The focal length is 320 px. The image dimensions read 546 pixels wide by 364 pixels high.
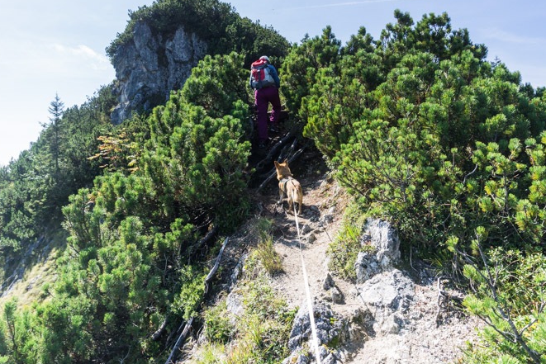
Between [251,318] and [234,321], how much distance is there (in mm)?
446

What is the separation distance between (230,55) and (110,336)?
823 cm

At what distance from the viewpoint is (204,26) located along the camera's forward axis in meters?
20.6

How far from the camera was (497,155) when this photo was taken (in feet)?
12.4

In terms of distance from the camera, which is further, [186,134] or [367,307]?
[186,134]

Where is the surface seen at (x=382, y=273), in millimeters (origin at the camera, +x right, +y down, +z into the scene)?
(1579, 1313, 4615)

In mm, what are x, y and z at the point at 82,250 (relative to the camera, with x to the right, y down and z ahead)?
(-3724, 1335, 6412)

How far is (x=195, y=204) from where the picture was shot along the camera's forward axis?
23.7 ft

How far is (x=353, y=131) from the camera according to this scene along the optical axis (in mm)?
6771

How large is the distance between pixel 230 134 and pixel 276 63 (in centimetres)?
877

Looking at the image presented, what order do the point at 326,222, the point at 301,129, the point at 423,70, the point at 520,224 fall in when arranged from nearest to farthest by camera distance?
1. the point at 520,224
2. the point at 423,70
3. the point at 326,222
4. the point at 301,129

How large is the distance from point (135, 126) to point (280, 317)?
1347cm

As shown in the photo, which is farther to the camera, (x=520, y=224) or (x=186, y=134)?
(x=186, y=134)

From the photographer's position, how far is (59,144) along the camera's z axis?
21.2 m

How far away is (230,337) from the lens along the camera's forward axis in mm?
5017

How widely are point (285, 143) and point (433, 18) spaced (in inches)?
210

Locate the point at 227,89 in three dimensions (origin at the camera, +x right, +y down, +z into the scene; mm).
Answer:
(-1427, -2924, 10139)

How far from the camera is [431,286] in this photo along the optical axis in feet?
13.9

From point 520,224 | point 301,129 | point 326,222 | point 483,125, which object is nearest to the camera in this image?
point 520,224

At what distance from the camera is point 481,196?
14.2ft

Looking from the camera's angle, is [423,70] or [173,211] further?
[173,211]

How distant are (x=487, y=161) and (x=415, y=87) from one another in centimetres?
192

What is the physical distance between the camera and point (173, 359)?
5.33 metres
